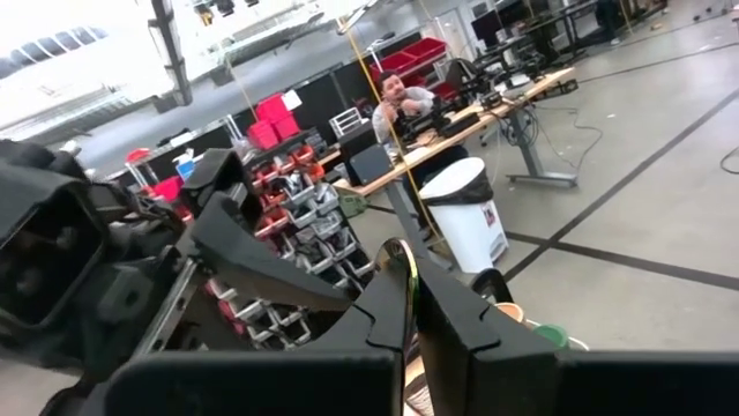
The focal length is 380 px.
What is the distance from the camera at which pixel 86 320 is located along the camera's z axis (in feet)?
0.49

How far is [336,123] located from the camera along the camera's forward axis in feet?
15.58

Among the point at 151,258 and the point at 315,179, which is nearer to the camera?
the point at 151,258

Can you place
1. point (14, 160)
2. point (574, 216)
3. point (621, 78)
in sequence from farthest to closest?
1. point (621, 78)
2. point (574, 216)
3. point (14, 160)

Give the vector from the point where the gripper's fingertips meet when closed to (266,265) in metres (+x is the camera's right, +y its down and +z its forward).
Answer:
(-0.059, 0.007, 0.064)

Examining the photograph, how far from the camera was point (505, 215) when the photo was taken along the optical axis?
9.217ft

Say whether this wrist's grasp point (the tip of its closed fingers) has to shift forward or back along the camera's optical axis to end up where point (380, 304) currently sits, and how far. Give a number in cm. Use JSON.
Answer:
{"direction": "back", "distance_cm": 3.4}

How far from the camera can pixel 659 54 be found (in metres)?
4.35

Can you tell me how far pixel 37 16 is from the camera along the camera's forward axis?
2.86m

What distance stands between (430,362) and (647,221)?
8.030ft

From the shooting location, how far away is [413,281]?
0.09 metres

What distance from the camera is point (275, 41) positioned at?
175.55 inches

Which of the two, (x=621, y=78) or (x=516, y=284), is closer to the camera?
(x=516, y=284)

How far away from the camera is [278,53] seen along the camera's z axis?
14.946ft

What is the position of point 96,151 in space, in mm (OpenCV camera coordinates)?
(-3105, -658, 4168)

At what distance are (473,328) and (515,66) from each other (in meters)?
3.19

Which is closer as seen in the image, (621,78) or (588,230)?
(588,230)

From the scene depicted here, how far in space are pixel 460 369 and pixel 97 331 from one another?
15.5cm

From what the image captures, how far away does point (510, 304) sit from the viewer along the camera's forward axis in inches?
18.97

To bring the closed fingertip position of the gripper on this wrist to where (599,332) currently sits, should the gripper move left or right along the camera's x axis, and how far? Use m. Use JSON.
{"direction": "right", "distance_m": 0.945}

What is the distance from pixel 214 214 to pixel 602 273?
2.08 m

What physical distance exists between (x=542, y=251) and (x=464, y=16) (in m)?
3.88

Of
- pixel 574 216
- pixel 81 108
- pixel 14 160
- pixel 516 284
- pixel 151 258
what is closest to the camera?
pixel 14 160

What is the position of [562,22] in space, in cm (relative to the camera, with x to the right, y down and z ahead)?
(268.7, -263.1, 518.1)

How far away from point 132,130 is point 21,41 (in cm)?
135.4

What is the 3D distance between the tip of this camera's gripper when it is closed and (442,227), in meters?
2.21

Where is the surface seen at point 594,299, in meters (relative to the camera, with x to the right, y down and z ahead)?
(1.027, 0.413, 1.706)
